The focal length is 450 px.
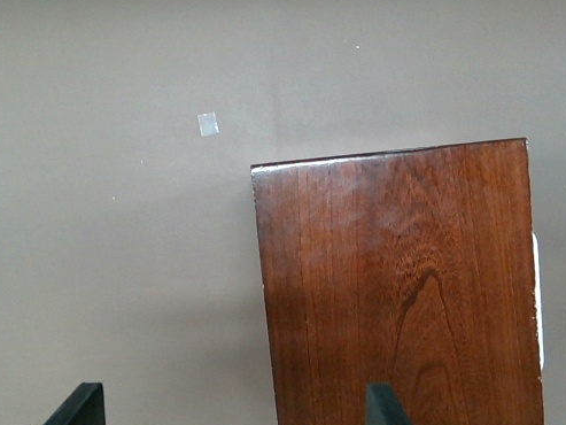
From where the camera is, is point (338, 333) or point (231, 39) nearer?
point (338, 333)

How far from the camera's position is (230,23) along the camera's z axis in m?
0.608

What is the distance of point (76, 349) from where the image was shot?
0.615 m

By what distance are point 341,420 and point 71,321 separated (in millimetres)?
408

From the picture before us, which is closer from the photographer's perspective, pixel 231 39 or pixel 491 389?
pixel 491 389

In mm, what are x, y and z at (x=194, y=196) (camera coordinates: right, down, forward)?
(-123, -21, 616)

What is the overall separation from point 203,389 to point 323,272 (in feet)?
1.071

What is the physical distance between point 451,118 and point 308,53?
217mm

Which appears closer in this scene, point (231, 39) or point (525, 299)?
point (525, 299)

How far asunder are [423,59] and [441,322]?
1.227ft

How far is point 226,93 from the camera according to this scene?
0.612 m

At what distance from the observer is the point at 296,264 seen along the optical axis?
16.30 inches

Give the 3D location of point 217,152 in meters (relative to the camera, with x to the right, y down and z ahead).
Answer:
(-0.091, -0.083, 0.615)

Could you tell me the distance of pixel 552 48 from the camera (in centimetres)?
62.9

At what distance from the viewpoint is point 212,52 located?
0.608m

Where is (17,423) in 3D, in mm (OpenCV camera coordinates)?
(-385, 306, 615)

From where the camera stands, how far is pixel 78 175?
0.606m

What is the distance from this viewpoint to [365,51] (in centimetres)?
61.8

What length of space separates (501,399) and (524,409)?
25 millimetres

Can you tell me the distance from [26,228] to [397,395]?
526 millimetres

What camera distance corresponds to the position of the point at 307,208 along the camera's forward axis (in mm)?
413
